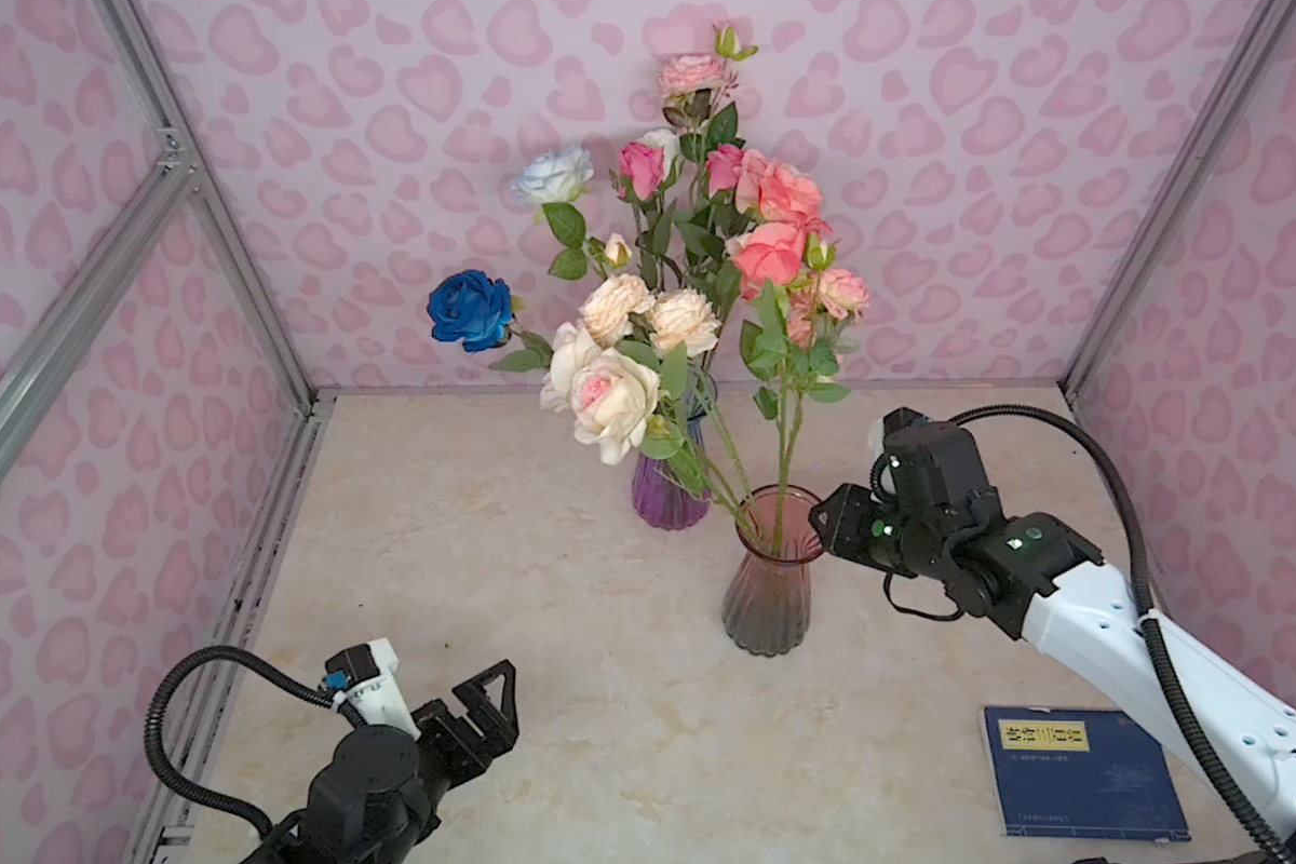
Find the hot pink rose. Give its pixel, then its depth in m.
(721, 165), 0.828 m
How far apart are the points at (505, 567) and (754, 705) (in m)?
0.358
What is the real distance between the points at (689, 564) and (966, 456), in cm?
48.9
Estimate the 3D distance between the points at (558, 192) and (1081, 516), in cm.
80.6
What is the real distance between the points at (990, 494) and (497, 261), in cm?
72.9
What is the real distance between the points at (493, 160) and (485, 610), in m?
0.554
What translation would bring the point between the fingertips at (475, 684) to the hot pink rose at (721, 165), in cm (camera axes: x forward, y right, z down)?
7.1, 23.7, -51.1
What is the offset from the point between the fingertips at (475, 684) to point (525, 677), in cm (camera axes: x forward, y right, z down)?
19.1, 1.8, 4.6
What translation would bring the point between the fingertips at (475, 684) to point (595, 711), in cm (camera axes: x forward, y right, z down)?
15.7, 10.2, 7.5
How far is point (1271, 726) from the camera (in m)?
0.448
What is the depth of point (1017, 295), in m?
1.147
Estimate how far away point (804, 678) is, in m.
0.937
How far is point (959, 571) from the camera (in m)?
0.575
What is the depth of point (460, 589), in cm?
102.2
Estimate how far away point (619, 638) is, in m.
0.969
